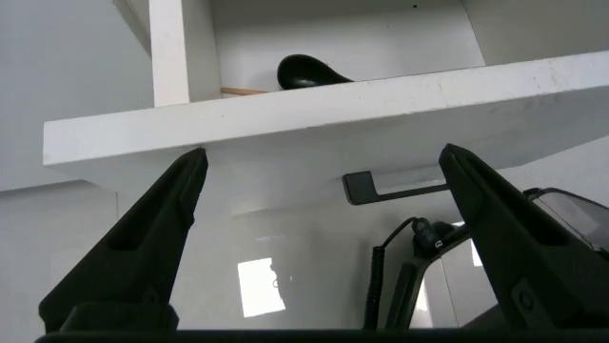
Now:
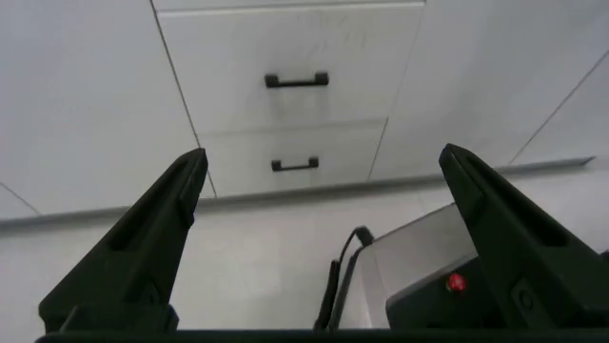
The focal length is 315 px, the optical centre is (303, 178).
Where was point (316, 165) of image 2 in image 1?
hidden
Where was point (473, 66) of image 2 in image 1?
out of view
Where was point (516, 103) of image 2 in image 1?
out of view
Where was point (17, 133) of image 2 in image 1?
out of view
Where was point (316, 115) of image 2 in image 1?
hidden
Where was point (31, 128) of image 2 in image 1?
out of view
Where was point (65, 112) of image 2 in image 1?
out of view
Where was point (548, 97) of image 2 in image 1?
out of view
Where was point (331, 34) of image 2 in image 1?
out of view
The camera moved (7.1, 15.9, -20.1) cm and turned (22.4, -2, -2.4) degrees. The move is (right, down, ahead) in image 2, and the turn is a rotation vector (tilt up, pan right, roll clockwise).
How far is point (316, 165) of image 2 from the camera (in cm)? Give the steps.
Same point in image 1: hidden, so can't triangulate
Depth ≈ 66.2 cm
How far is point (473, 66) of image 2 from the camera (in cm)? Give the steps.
Same point in image 1: out of view, so can't triangulate
Depth ≈ 54.9 cm
